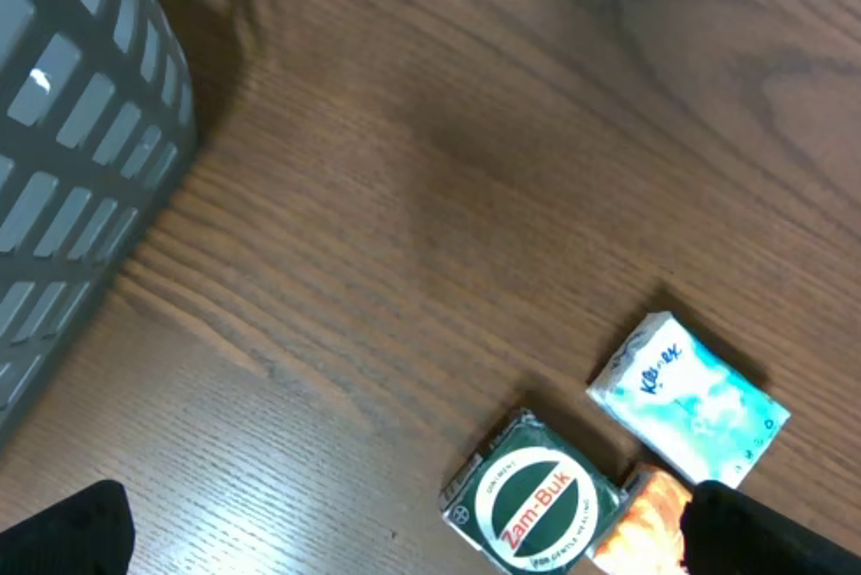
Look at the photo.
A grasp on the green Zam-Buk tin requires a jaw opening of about 6.5 cm.
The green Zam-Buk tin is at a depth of 26.0 cm.
